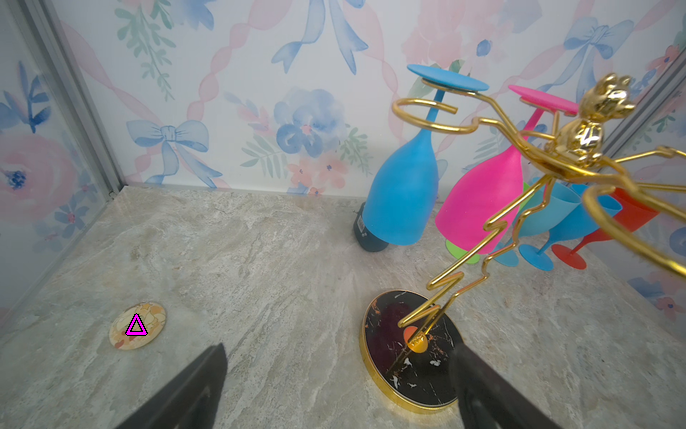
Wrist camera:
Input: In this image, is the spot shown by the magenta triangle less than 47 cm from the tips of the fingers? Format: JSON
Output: {"estimate": true}
